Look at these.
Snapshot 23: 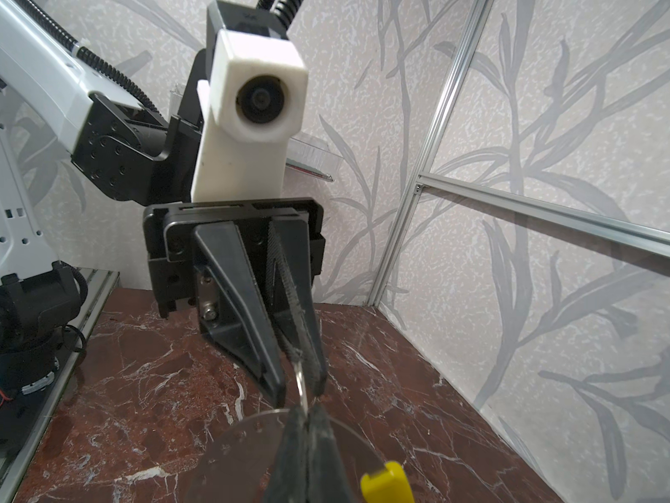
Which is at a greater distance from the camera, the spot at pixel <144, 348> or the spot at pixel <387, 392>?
the spot at pixel <387, 392>
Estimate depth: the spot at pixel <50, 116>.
0.199 metres
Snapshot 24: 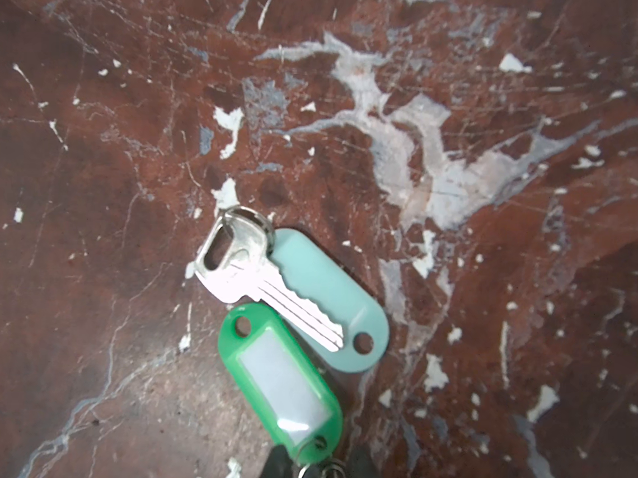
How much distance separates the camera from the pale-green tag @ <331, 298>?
0.113 metres
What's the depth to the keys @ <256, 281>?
0.117 metres
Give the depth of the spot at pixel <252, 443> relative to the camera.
0.115 metres
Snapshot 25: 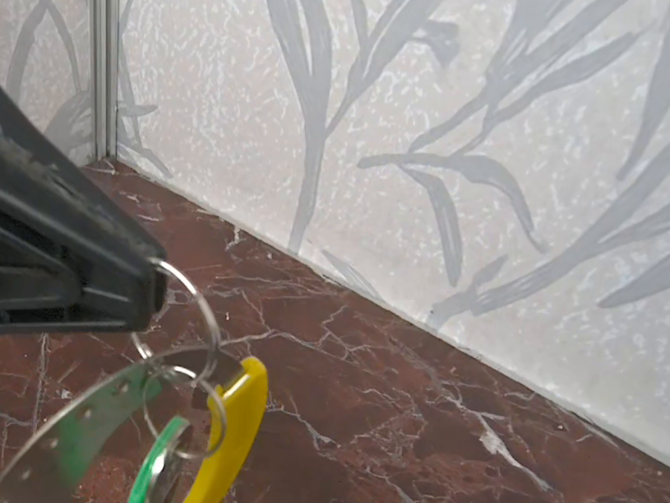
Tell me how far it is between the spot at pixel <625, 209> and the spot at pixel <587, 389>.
0.174 metres
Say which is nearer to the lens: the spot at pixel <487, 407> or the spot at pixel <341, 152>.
the spot at pixel <487, 407>
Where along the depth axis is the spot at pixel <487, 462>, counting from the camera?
0.532 metres
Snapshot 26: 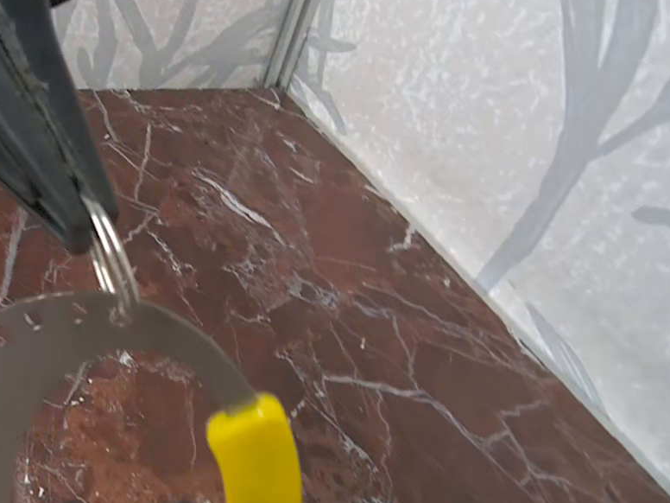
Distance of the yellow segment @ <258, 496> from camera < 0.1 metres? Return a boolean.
false
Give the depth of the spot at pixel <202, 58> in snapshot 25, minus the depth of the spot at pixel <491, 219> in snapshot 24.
0.663 metres
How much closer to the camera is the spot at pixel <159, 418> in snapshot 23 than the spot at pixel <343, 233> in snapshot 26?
0.277 metres
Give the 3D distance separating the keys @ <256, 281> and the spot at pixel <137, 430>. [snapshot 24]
0.061 metres
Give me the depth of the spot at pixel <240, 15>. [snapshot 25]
0.727 metres
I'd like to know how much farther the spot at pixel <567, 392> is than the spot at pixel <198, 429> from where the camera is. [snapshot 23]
0.173 metres
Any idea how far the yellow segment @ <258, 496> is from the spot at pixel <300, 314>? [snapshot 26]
0.394 metres
